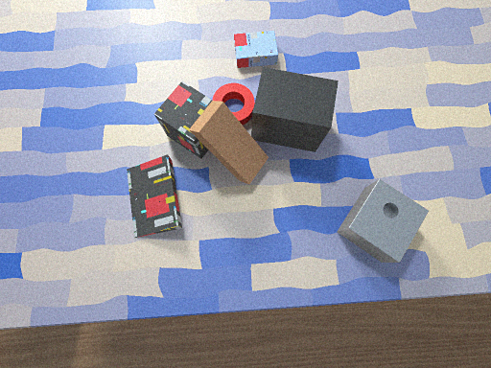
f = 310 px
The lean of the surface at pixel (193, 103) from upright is 90 degrees.
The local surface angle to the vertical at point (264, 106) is 90 degrees.
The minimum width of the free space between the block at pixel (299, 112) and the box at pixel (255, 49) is 5.7 cm.
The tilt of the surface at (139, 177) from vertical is 69 degrees.
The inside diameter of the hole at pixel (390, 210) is 1.9 cm.
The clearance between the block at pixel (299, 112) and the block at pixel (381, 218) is 8.2 cm.
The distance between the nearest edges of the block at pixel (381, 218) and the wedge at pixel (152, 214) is 20.2 cm.
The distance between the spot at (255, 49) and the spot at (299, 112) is 15.1 cm.
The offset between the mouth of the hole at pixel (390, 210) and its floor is 1.4 cm.
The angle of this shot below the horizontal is 76 degrees.
